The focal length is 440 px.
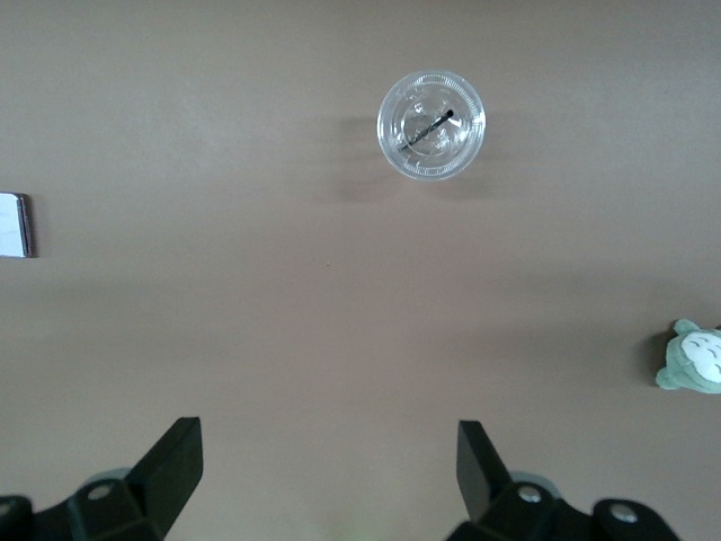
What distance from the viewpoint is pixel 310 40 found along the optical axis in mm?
520

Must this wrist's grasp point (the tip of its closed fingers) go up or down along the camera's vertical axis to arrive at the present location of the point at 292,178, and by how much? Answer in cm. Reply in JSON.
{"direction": "up", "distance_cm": 17.9}

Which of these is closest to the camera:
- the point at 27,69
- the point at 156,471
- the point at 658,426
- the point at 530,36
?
the point at 156,471

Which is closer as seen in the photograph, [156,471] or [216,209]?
[156,471]

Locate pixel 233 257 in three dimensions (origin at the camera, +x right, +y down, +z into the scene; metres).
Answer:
(-0.173, -0.020, 0.583)

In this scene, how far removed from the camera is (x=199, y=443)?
154 millimetres

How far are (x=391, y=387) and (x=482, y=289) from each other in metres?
0.18

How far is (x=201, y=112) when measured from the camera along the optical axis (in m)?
0.55

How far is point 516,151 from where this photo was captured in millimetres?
533

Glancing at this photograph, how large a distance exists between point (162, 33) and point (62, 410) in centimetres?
55.6

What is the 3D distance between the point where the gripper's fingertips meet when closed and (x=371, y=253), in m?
0.42

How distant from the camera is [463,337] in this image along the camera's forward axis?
1.928 feet

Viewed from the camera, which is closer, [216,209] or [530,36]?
[530,36]

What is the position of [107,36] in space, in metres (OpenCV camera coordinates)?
(-0.316, -0.291, 0.533)

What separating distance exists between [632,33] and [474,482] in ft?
1.88

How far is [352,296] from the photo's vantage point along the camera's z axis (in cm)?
58.5

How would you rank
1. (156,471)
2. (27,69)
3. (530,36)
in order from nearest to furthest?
(156,471), (530,36), (27,69)

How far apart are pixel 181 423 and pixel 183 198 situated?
48.9cm

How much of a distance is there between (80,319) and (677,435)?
855mm

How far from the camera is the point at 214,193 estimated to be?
22.30 inches

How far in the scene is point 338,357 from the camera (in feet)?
1.99

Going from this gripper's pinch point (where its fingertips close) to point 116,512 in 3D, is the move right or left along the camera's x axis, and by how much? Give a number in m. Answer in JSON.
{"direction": "left", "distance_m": 0.046}

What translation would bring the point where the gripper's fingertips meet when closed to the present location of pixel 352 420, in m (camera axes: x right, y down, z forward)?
(-0.005, 0.153, 0.460)

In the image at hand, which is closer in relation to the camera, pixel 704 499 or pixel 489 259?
pixel 489 259

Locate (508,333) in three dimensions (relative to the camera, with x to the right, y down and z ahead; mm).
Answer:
(194, 81, 583)

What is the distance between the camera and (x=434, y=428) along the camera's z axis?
24.38 inches

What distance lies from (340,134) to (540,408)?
1.499 ft
